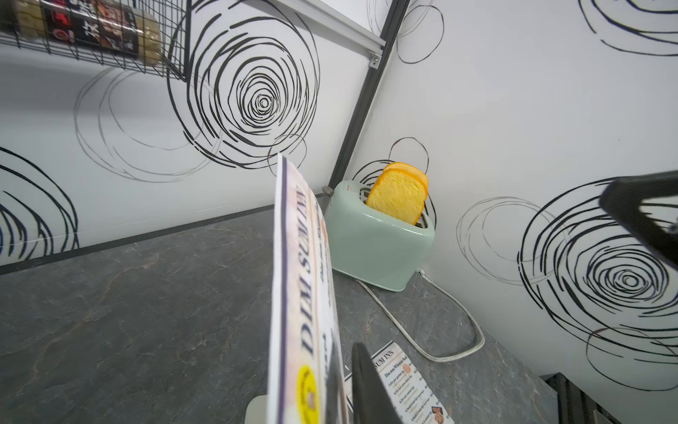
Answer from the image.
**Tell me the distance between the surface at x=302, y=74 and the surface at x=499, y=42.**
roughly 41.7 cm

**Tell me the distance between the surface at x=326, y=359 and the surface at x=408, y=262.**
roughly 43.2 cm

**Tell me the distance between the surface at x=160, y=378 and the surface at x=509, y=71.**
roughly 76.3 cm

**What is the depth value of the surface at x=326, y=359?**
roughly 8.3 cm

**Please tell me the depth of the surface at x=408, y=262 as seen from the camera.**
roughly 48.6 cm

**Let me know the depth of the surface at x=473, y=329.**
roughly 54.6 cm

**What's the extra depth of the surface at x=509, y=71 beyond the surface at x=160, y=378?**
roughly 19.5 cm

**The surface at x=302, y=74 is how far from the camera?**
roughly 53.2 cm

